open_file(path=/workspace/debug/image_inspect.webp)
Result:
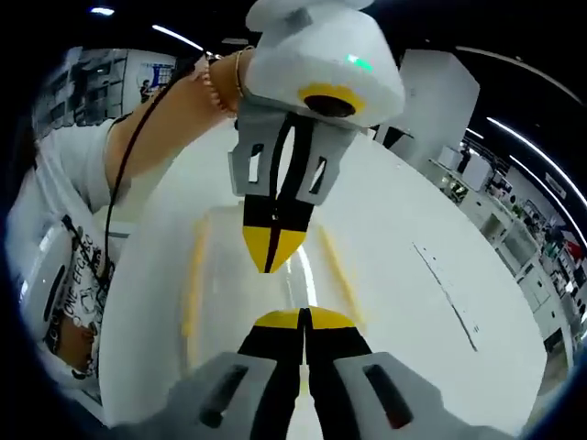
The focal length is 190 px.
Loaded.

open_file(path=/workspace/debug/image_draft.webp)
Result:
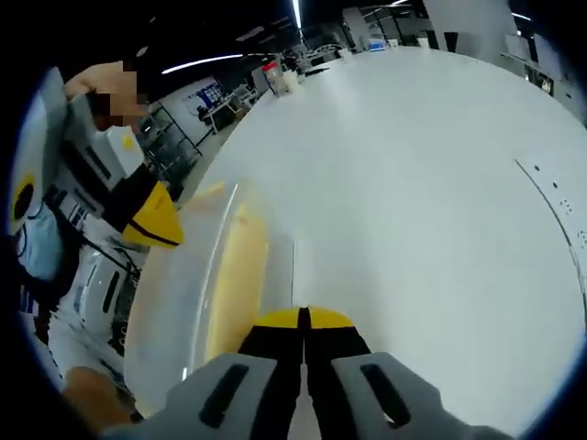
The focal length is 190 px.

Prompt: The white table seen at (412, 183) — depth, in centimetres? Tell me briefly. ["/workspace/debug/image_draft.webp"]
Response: The white table seen at (412, 183) sits about 16.0 cm away.

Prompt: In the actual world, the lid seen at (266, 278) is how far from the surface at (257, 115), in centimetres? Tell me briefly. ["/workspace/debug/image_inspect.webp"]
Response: I get 20.0 cm.

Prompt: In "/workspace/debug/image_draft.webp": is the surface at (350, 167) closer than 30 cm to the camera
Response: yes

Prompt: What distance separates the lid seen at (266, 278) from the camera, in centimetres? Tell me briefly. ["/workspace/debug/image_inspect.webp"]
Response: 24.7 cm.

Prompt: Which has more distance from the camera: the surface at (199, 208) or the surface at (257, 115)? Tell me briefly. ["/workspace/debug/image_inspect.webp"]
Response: The surface at (199, 208), it's more distant.

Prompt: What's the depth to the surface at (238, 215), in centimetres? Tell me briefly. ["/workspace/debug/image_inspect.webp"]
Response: Approximately 32.5 cm.

